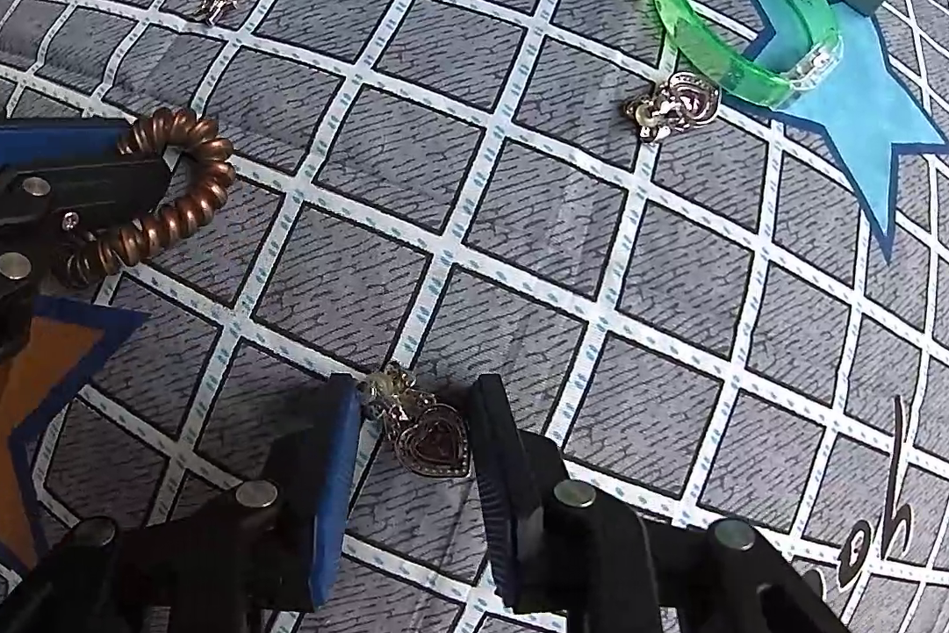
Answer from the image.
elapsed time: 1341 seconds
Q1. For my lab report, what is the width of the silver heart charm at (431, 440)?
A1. 1.7 centimetres

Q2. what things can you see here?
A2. there are some silvery heart trinkets, a coiled brown band, a clear green band and a grey cloth with white grid lines and star shapes, plus the gripper's jaws.

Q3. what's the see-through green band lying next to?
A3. it's next to one of the silvery heart trinkets, partly over the light blue star on the cloth.

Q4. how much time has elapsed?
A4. 1341 seconds have elapsed.

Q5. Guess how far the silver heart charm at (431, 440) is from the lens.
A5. 12.4 centimetres

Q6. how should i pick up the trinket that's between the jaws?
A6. close the jaws slowly and squeeze gently so you don't bend the metal or snag the cloth.

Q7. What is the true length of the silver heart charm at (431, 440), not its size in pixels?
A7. 3.3 centimetres

